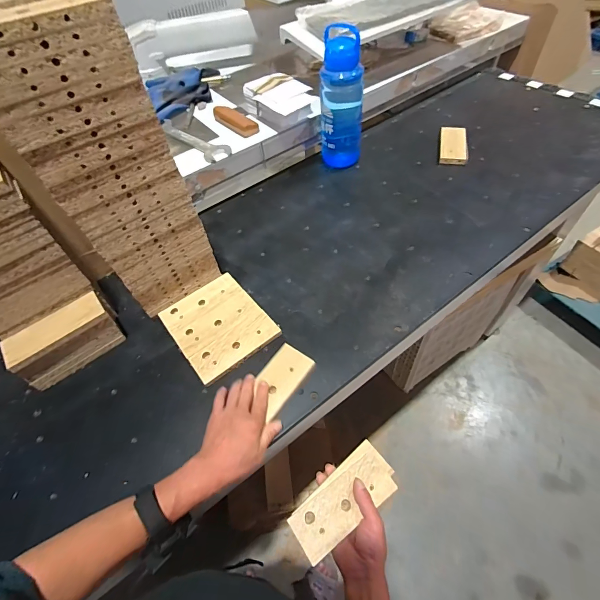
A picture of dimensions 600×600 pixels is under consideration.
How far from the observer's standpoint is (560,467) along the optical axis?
1242 millimetres

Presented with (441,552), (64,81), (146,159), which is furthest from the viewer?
(441,552)

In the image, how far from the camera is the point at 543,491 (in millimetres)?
1209

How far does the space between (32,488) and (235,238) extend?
571mm

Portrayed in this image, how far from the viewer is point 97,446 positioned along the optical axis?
0.546m

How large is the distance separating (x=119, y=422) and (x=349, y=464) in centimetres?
38.5

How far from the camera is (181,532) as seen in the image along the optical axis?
0.429 meters

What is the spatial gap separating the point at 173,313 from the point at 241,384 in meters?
0.227

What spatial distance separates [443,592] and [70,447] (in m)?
1.181

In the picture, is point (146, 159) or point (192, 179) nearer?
point (146, 159)

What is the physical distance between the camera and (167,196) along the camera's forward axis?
53.6cm

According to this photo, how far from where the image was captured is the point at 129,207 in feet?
1.659

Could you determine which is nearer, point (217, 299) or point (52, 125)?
point (52, 125)

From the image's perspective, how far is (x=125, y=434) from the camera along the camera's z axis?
1.824ft

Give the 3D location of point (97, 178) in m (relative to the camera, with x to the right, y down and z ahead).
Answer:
(-0.271, -0.162, 0.452)

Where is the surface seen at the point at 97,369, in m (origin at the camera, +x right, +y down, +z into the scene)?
(-0.379, 0.130, 0.635)

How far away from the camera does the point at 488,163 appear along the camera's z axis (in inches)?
34.70

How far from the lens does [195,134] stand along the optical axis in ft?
2.912

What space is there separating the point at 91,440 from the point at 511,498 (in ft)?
4.480

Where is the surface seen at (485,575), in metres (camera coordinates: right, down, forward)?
(0.594, 0.880, 1.082)

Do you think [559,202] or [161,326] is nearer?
[161,326]

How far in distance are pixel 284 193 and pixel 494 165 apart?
1.790ft

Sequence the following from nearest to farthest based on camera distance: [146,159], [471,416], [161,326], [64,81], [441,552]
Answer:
[64,81], [146,159], [161,326], [441,552], [471,416]
